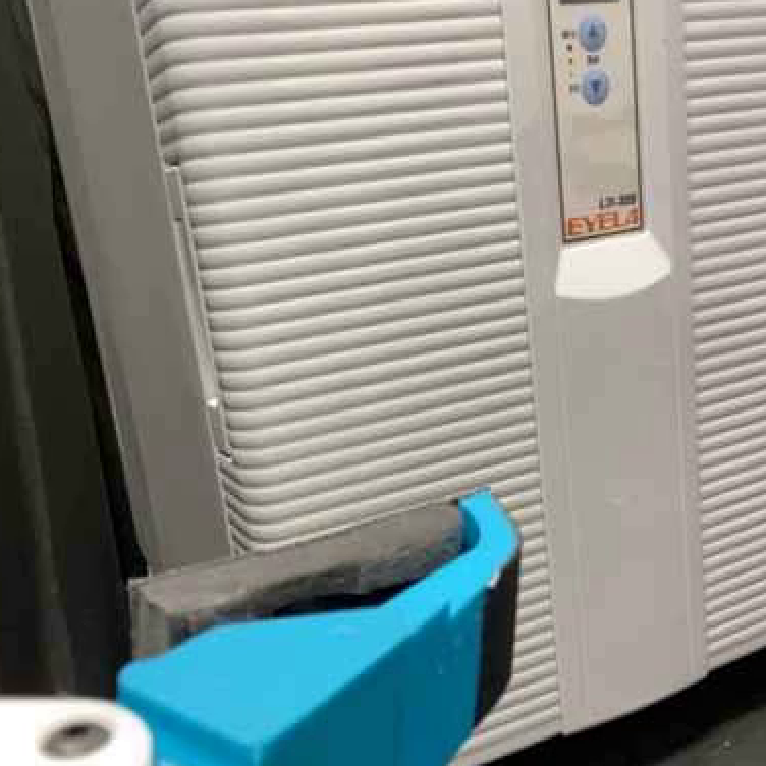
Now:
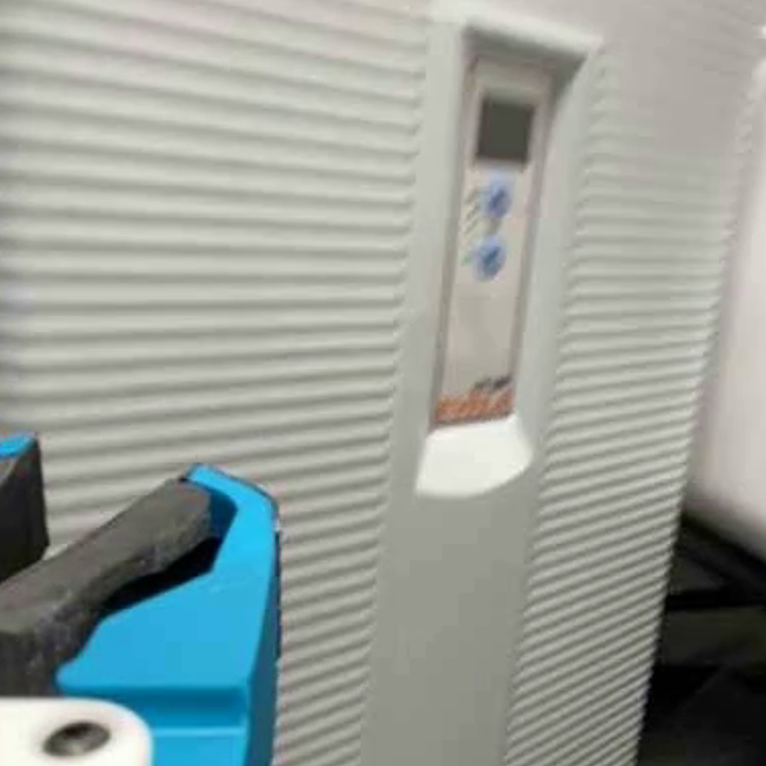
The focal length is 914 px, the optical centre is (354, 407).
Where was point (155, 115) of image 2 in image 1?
[280, 18]
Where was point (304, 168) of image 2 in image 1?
[404, 36]
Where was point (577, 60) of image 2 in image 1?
out of view
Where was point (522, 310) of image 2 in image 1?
[638, 129]
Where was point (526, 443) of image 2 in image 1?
[665, 250]
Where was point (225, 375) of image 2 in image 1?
[368, 211]
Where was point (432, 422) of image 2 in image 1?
[564, 237]
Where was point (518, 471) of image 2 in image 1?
[661, 276]
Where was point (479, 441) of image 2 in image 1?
[615, 251]
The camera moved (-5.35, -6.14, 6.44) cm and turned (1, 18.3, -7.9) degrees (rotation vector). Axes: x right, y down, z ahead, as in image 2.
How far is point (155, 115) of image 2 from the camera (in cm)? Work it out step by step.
In image 1: (280, 18)
Lens distortion: small
Without the rotation = (280, 18) rotated by (-1, -18.3, 7.9) degrees = (30, -18)
Disparity in y = -18 - 115 = -133 px
Pixels from centre = -18 - 407 = -425 px
Depth = (focal length × move down - pixels from centre × move ahead) / disparity = (914 × (-6.14) - (-425) × 6.44) / (-133) = (-5611.96 - (-2737)) / (-133) = -2874.96 / (-133) = 21.6 cm
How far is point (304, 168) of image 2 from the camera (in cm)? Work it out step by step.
In image 1: (404, 36)
Lens distortion: small
Without the rotation = (404, 36) rotated by (-1, -18.3, 7.9) degrees = (159, 36)
Disparity in x = 159 - 304 = -145 px
Pixels from centre = 159 - 354 = -195 px
Depth = (focal length × move right - pixels from centre × move ahead) / disparity = (914 × (-5.35) - (-195) × 6.44) / (-145) = (-4889.9 - (-1255.8)) / (-145) = -3634.1 / (-145) = 25.1 cm
